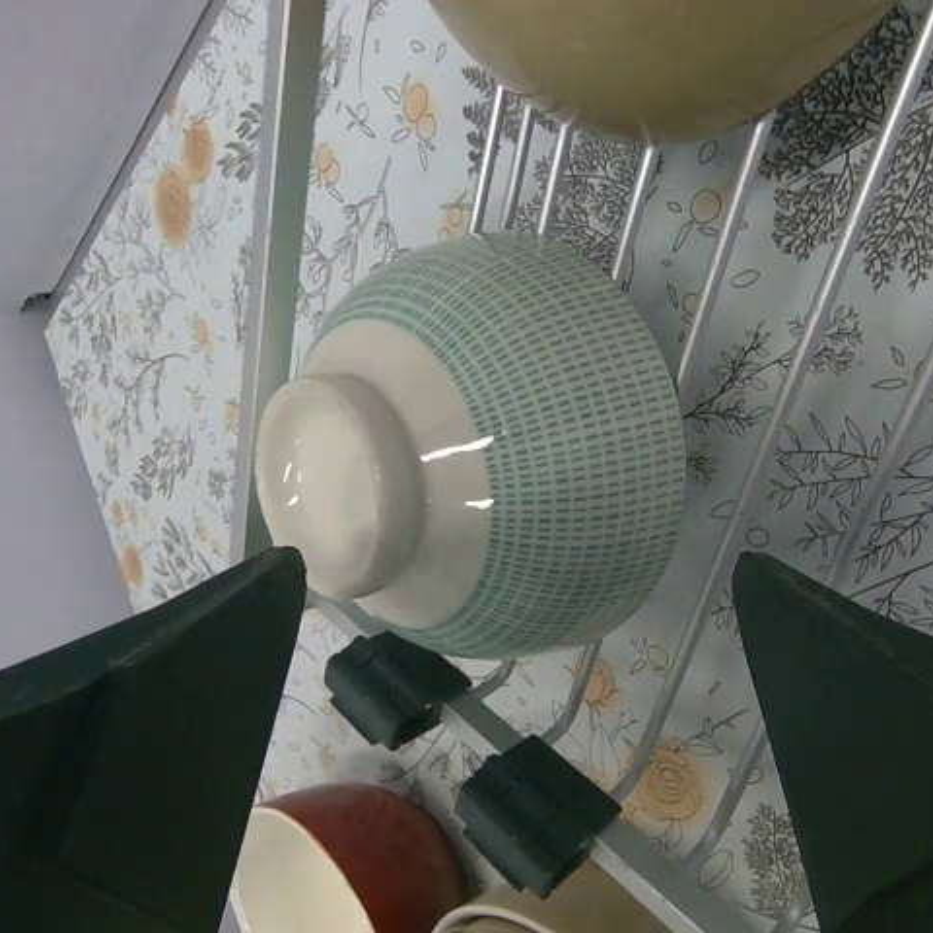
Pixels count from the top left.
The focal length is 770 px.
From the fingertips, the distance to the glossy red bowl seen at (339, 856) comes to 20.0 cm.
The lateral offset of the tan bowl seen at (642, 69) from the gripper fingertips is 2.0 cm right.
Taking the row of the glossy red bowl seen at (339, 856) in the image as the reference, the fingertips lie above it.
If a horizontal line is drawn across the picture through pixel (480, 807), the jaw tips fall above it.
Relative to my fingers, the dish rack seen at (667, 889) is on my right.
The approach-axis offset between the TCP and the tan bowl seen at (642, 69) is 4.8 cm.
